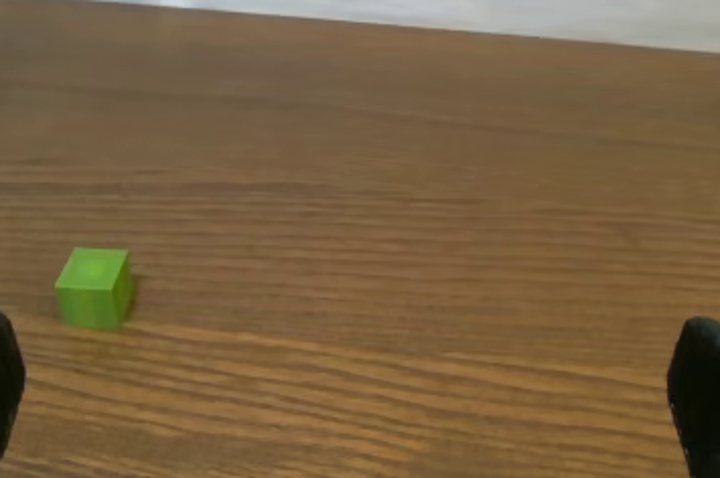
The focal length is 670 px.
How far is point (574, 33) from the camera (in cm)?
62.5
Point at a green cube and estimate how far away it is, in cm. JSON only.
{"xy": [94, 284], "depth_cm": 30.5}
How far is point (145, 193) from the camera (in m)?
0.403
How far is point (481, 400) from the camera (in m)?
0.294
